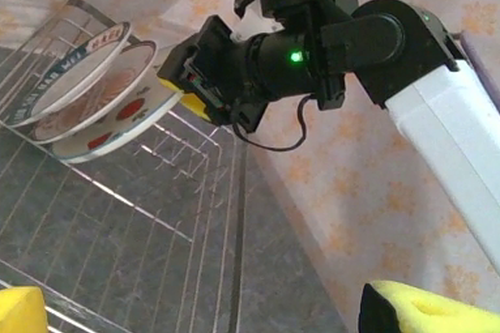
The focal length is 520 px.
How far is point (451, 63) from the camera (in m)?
0.33
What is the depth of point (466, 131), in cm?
33.0
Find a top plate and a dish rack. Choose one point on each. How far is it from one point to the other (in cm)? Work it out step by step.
Top plate: at (59, 80), depth ≈ 64.5 cm
Dish rack: at (128, 237), depth ≈ 61.5 cm
Gap across the image ≈ 21.1 cm
Depth gap = 64.5 - 61.5 = 3.0 cm
Distance = √(gap across the image² + depth gap²) = √(21.1² + 3.0²) = 21.3 cm
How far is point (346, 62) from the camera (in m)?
0.36
